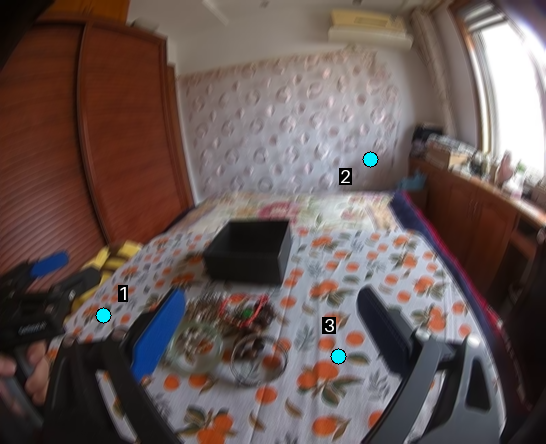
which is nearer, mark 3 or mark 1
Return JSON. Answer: {"estimate": "mark 3"}
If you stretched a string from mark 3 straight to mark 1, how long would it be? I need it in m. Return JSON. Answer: {"estimate_m": 0.387}
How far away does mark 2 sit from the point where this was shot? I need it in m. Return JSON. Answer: {"estimate_m": 1.912}
